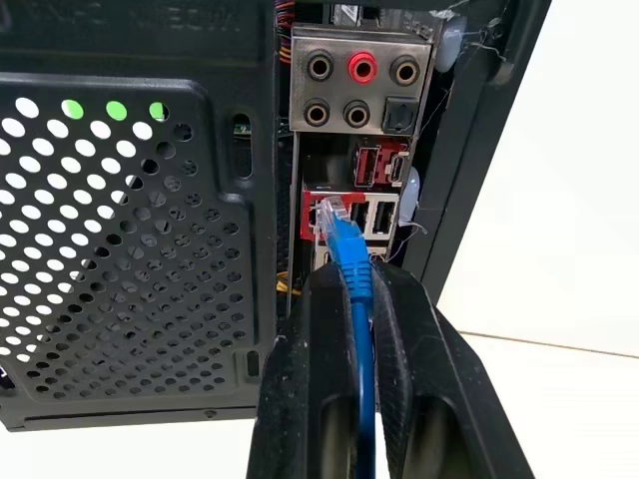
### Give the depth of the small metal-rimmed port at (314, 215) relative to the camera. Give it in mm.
Around 135 millimeters.

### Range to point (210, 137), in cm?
Depth: 11.2 centimeters.

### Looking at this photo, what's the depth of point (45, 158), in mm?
Roughly 110 millimeters.

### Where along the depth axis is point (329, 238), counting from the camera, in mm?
The depth is 114 millimeters.

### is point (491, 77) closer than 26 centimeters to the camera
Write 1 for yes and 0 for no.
1

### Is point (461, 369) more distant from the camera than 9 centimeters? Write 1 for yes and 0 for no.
0

